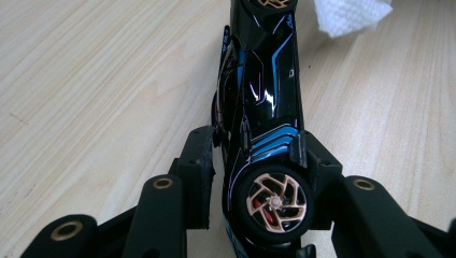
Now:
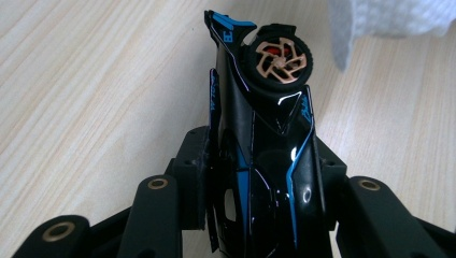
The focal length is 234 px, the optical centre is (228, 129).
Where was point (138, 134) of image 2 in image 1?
[194, 43]
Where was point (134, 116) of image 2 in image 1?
[192, 32]
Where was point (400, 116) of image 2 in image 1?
[402, 33]
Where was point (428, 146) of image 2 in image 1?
[427, 53]
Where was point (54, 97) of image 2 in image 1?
[135, 22]
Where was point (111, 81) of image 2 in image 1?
[176, 12]
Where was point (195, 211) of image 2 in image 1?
on the gripper
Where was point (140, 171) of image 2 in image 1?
[195, 64]
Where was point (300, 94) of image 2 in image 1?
moved
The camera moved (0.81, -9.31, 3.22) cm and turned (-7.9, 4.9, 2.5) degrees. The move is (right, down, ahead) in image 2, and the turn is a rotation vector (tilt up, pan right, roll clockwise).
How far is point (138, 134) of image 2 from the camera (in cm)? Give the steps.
Match in image 1: (194, 43)
Lens distortion: small
Corrected for the turn = (194, 43) rotated by (7.9, -4.9, -2.5) degrees = (166, 4)
Parallax in y = 4 - 134 = -130 px
Pixels from centre = 4 - 129 = -125 px
Depth = (focal length × move down - pixels from centre × move ahead) / parallax = (234 × (-9.31) - (-125) × 3.22) / (-130) = (-2178.54 - (-402.5)) / (-130) = -1776.04 / (-130) = 13.7 cm
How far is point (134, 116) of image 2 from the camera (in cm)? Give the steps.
Match in image 1: (192, 32)
Lens distortion: small
Corrected for the turn = (192, 32) rotated by (7.9, -4.9, -2.5) degrees = (162, -8)
Parallax in y = -8 - 116 = -124 px
Pixels from centre = -8 - 129 = -137 px
Depth = (focal length × move down - pixels from centre × move ahead) / parallax = (234 × (-9.31) - (-137) × 3.22) / (-124) = (-2178.54 - (-441.14)) / (-124) = -1737.4 / (-124) = 14.0 cm
